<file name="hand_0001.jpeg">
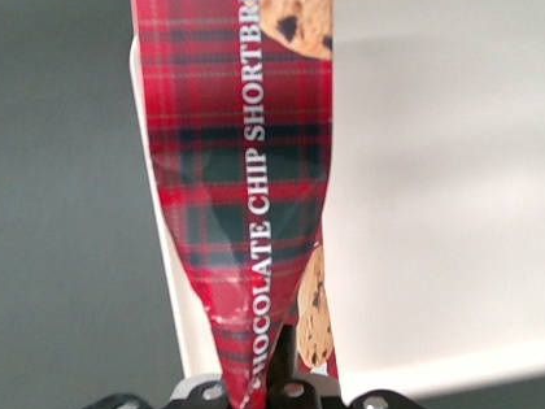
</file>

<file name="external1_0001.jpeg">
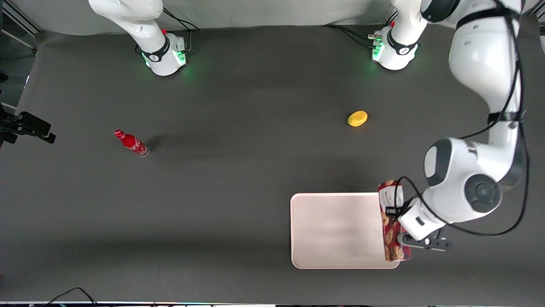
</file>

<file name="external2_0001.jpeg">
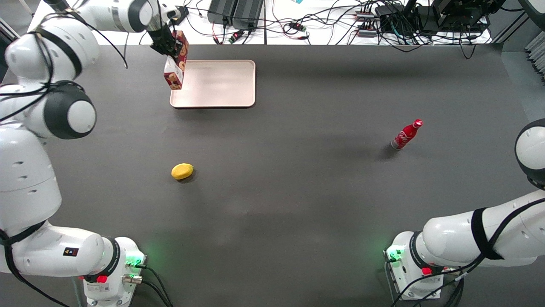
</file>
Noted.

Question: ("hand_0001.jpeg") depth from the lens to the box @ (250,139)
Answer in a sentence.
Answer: Relative to the camera, the box @ (250,139) sits at a depth of 10 centimetres.

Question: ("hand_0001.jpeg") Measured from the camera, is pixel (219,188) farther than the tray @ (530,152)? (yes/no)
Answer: No

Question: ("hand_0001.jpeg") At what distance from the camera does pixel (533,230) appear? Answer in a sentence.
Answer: From the lens, pixel (533,230) is about 34 centimetres away.

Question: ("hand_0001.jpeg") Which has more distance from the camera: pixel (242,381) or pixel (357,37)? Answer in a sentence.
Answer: When pixel (357,37) and pixel (242,381) are compared by camera distance, the farther is pixel (357,37).

